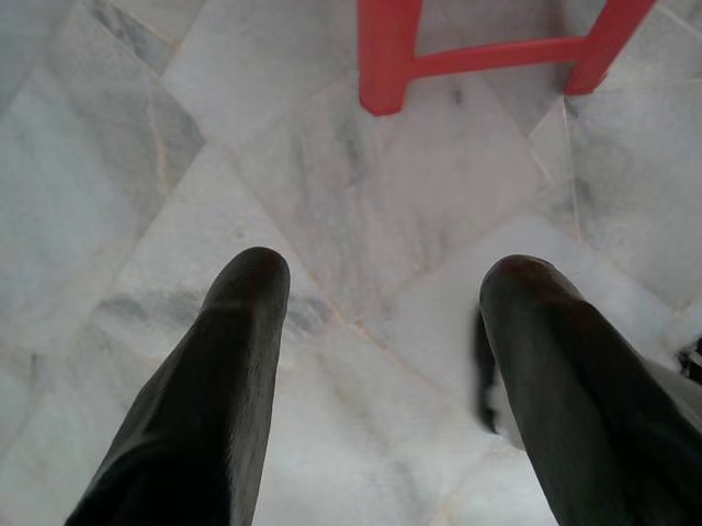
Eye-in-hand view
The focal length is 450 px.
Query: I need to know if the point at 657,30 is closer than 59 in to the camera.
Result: yes
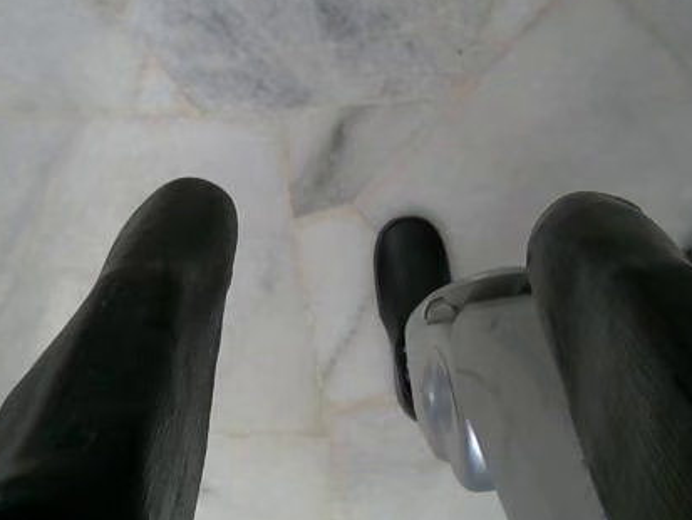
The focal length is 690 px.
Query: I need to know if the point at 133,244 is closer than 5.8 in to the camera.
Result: yes
